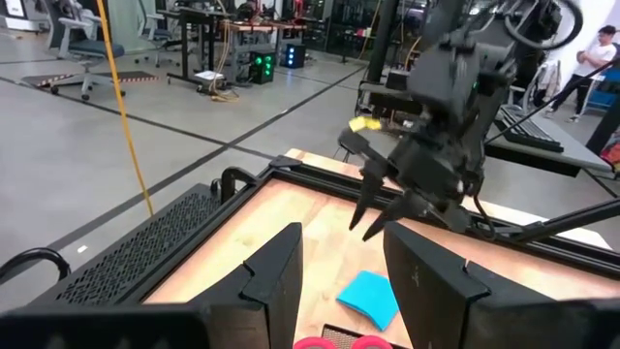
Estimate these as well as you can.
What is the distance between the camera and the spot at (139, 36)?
499.0 centimeters
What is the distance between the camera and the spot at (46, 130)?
254.8 centimeters
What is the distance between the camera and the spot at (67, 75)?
357.7 centimeters
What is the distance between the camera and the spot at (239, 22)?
448.1 centimeters
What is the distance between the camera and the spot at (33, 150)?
225.7 centimeters
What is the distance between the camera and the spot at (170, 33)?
513.8 centimeters
